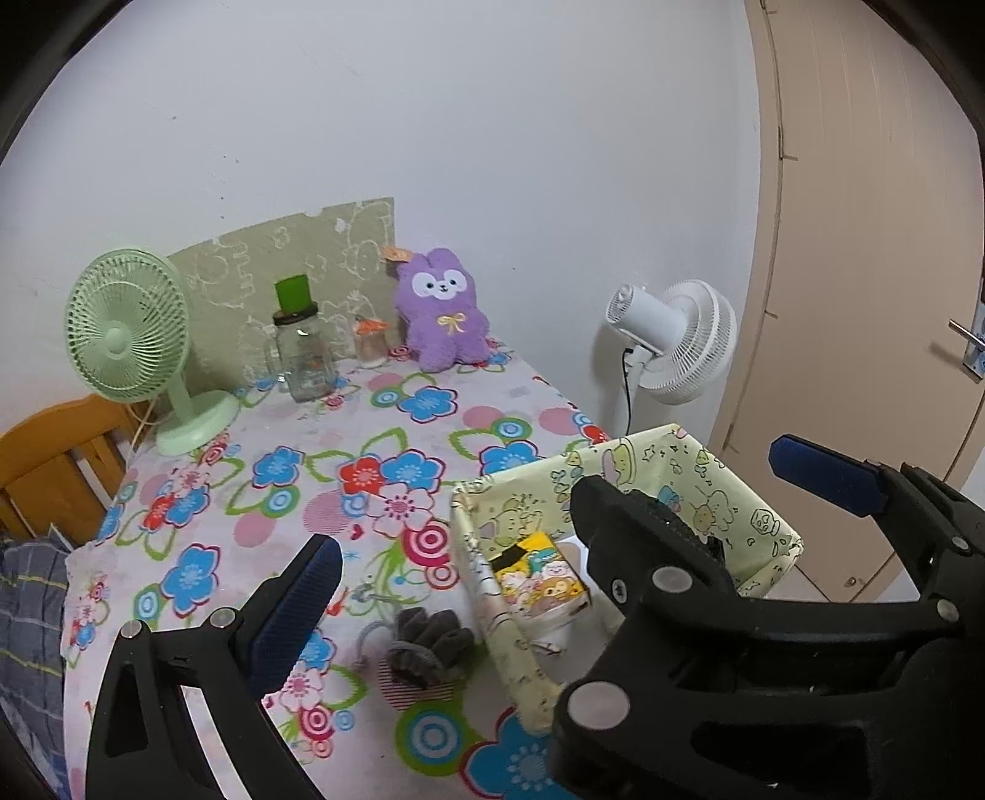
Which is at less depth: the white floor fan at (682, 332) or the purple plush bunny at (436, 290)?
purple plush bunny

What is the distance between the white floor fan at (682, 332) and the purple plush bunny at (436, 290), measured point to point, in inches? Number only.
19.4

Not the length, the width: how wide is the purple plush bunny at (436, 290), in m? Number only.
0.115

